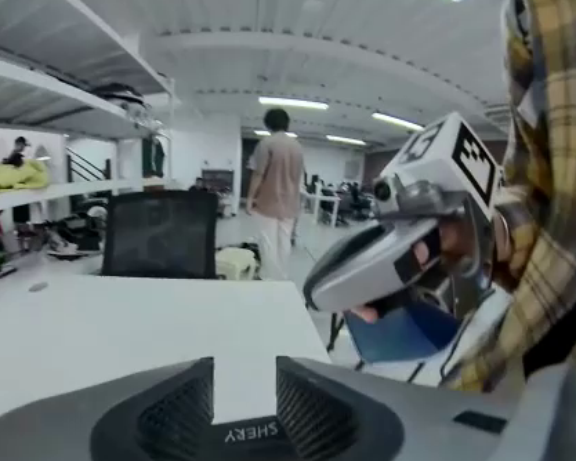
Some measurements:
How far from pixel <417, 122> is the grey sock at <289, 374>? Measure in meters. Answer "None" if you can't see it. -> None
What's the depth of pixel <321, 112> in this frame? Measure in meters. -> 4.79 meters
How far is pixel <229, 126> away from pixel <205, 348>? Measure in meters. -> 5.55 meters
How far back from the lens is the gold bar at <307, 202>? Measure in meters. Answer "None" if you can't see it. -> None
